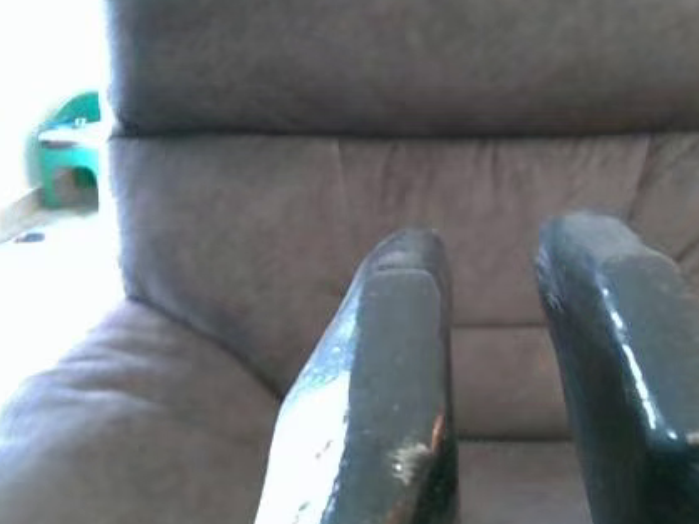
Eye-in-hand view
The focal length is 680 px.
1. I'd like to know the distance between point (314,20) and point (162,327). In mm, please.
about 347 mm
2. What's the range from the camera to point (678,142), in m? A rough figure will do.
about 0.65 m
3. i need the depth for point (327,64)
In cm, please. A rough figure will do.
about 65 cm
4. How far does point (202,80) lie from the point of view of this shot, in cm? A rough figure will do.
about 68 cm
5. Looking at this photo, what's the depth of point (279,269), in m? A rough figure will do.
about 0.68 m
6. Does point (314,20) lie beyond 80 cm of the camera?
no
